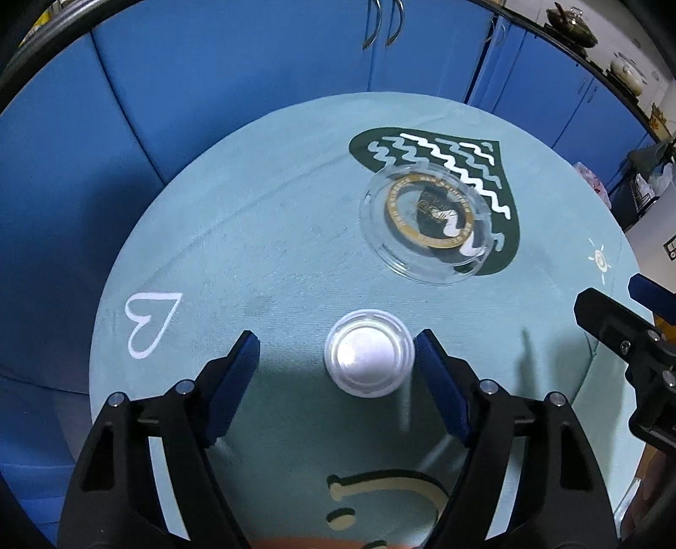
### How wide does the small white lid measure, in centimetres? No need to be exact. Reply in plain English.
I'd say 4 centimetres.

### The small white lid vs the round table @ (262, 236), which is nearer the lens? Reply in plain English.
The small white lid is closer to the camera.

